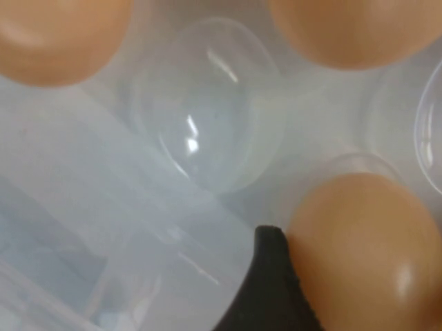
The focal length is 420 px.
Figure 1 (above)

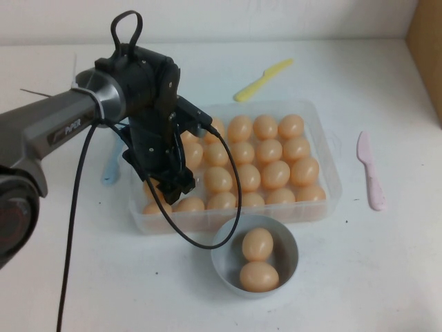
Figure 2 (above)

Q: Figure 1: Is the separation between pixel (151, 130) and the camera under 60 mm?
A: No
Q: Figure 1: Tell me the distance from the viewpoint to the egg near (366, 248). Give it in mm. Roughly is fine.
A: 101 mm
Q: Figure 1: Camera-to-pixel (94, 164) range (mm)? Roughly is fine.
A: 142 mm
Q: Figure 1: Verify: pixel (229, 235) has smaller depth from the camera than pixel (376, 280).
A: No
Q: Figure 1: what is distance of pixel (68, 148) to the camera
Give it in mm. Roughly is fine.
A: 141 mm
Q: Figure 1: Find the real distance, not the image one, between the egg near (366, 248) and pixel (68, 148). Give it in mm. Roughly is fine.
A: 98 mm
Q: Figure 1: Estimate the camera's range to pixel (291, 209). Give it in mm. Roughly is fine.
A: 137 mm
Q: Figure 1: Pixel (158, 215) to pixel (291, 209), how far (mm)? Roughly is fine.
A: 47 mm
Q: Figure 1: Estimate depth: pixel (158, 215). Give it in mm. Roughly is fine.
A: 149 mm
